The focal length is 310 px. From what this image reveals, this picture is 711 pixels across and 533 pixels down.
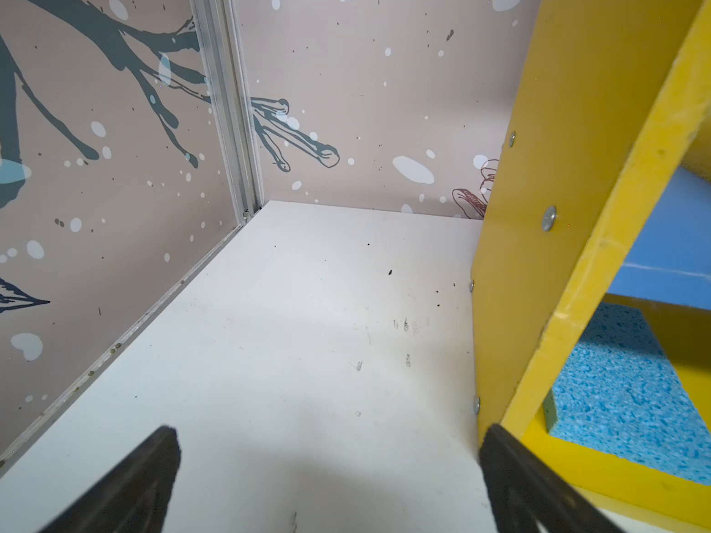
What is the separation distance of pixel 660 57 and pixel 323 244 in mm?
327

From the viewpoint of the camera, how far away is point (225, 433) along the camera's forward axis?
202 millimetres

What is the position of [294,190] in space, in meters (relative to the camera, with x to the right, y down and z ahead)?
(-0.106, -0.121, 0.516)

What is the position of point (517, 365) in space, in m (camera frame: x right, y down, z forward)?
(0.078, 0.045, 0.158)

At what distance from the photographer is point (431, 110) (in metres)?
0.423

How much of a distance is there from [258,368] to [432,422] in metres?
0.135

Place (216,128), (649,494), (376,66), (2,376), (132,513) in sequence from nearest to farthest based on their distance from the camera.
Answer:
(132,513) < (649,494) < (2,376) < (376,66) < (216,128)

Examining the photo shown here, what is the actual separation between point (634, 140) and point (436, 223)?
0.345 m

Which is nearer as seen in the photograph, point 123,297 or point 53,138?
point 53,138

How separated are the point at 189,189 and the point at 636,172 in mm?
437

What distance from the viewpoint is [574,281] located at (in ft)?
0.389

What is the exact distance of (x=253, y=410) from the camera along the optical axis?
0.708 feet

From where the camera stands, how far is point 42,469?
179 mm

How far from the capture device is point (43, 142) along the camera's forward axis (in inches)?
9.02

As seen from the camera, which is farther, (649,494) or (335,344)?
(335,344)

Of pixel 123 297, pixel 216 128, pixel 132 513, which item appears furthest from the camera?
pixel 216 128

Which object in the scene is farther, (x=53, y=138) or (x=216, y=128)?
(x=216, y=128)

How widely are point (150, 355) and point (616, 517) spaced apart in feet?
1.067

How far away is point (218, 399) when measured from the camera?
0.221 m

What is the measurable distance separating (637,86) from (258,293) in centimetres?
29.5

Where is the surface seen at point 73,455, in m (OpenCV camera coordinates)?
(-0.185, 0.116, 0.186)

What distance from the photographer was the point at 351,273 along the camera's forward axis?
34.5 centimetres

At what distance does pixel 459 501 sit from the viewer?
181 millimetres
